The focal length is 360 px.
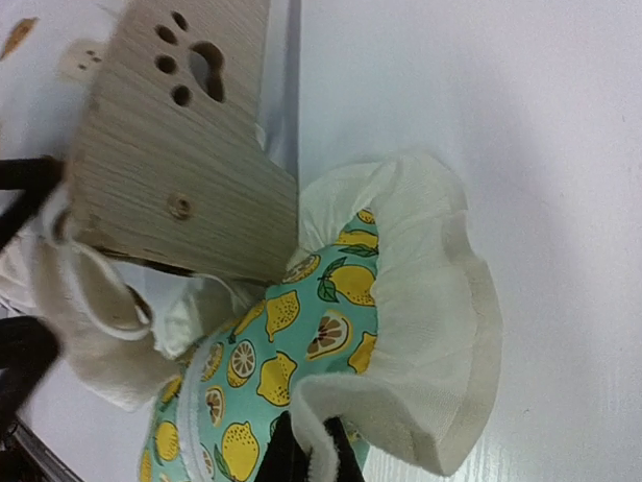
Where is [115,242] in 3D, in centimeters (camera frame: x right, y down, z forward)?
(-7.7, 0.0, 12.0)

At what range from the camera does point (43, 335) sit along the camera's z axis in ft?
0.23

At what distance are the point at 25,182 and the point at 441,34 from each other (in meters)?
0.27

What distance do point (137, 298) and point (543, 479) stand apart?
0.23 meters

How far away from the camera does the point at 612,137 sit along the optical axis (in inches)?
5.97

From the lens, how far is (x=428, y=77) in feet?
0.71

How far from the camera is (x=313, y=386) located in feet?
0.28

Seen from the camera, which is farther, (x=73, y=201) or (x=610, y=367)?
(x=610, y=367)

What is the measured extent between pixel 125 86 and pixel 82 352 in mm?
121

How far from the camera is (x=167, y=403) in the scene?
142 millimetres

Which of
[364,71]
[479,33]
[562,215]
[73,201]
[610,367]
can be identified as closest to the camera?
[73,201]

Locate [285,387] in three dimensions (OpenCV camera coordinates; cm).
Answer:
(-1.1, 4.5, 10.4)

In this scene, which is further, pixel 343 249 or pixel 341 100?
pixel 341 100

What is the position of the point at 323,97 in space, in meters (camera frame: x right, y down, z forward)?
(0.002, -0.107, 0.254)

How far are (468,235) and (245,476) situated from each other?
0.16 m

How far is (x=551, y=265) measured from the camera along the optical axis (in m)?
0.16

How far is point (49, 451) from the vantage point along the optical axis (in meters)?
0.36

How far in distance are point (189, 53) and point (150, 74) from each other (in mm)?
32

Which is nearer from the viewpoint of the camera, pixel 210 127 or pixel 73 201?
pixel 73 201

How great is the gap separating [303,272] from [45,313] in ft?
0.41

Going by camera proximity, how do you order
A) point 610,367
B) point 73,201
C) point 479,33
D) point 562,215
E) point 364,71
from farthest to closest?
point 364,71 → point 479,33 → point 562,215 → point 610,367 → point 73,201

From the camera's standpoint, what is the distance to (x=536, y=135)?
17.5 cm

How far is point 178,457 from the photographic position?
4.82 inches
